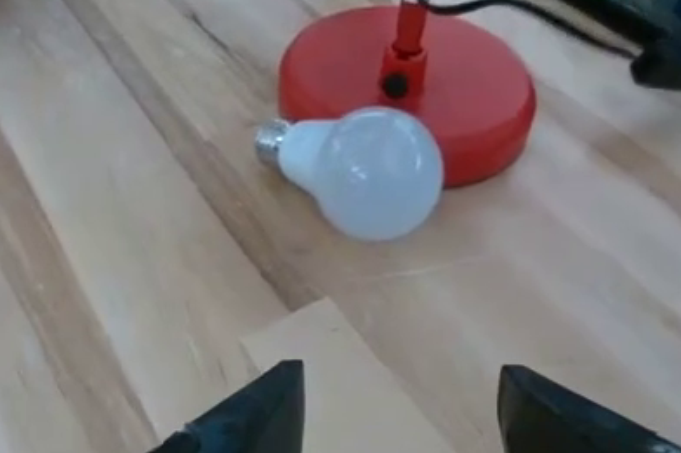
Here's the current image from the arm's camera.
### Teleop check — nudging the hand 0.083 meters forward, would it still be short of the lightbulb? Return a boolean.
True

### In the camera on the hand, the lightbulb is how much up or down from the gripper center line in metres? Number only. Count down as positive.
-0.020

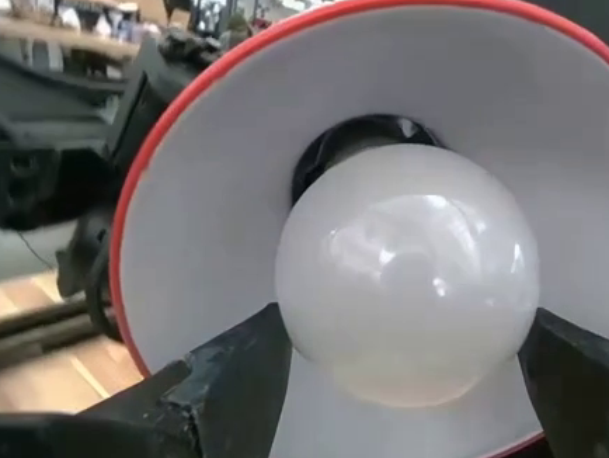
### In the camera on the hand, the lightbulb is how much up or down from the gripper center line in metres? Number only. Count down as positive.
-0.021

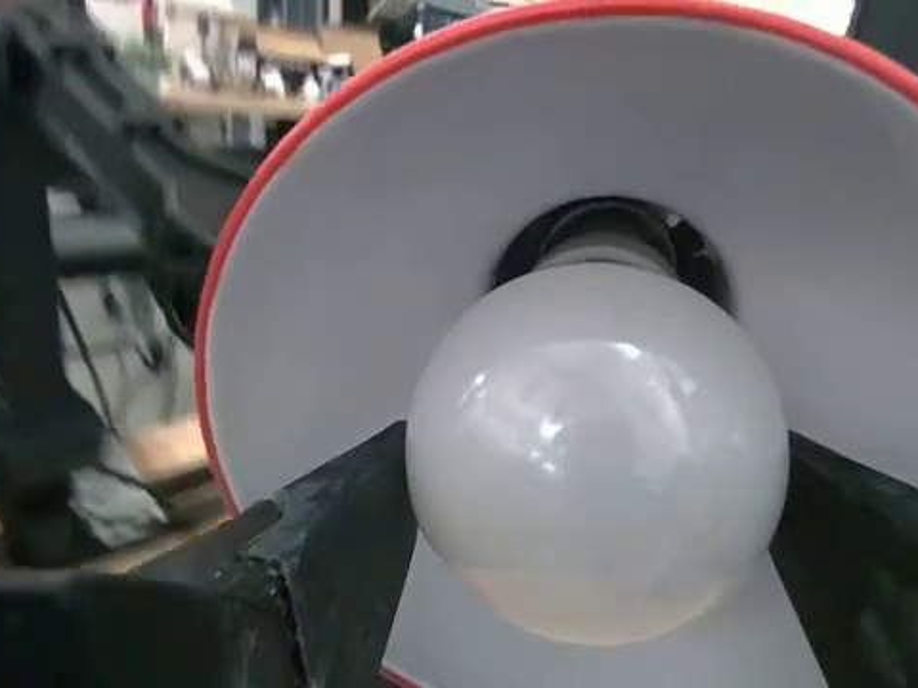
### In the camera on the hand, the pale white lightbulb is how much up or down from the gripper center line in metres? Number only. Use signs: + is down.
-0.016

